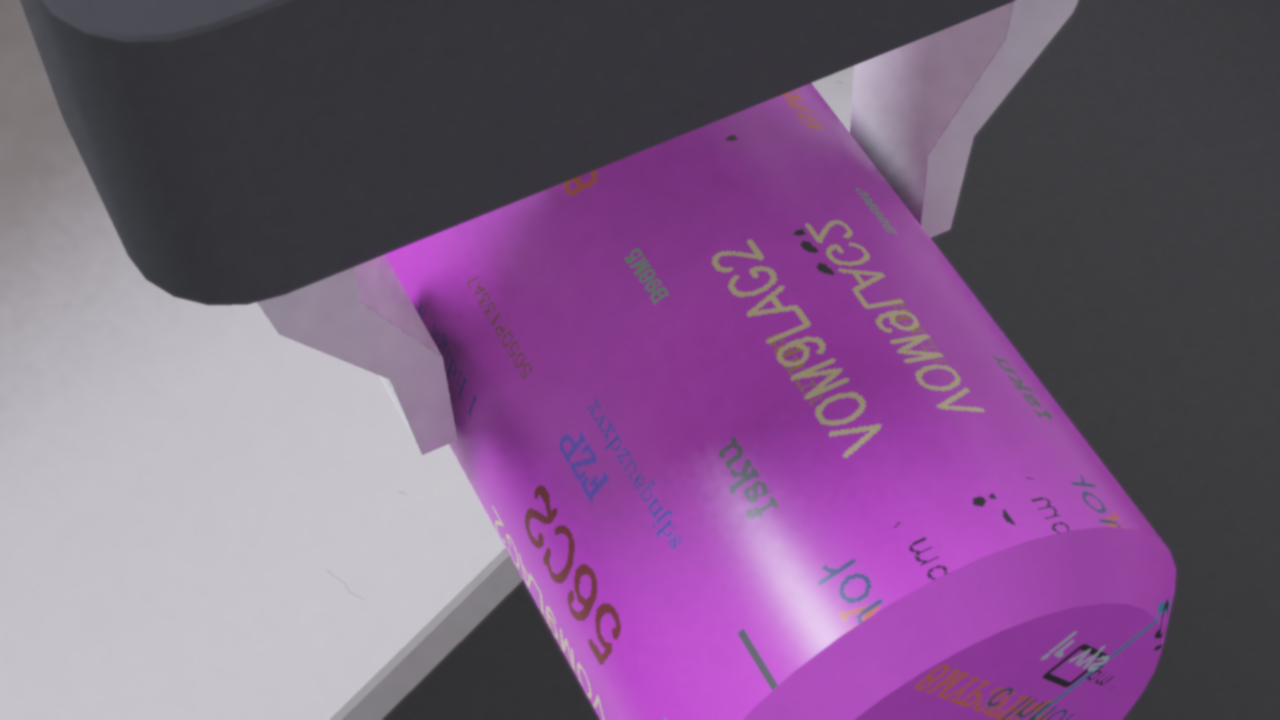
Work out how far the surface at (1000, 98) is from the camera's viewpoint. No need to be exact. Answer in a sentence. From where the picture was taken, the surface at (1000, 98) is about 28 cm away.
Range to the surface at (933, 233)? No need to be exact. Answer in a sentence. Looking through the camera, the surface at (933, 233) is about 30 cm away.
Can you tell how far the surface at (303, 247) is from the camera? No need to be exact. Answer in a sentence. Seen from the camera, the surface at (303, 247) lies at a depth of 22 cm.
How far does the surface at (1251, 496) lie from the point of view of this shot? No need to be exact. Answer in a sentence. In this image, the depth of the surface at (1251, 496) is roughly 167 cm.
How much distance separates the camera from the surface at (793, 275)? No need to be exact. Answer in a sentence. In camera coordinates, the surface at (793, 275) has a depth of 26 cm.
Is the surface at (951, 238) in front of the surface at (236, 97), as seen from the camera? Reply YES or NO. NO.
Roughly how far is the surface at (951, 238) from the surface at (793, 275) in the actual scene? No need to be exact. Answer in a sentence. A straight line from the surface at (951, 238) to the surface at (793, 275) would be 155 cm long.
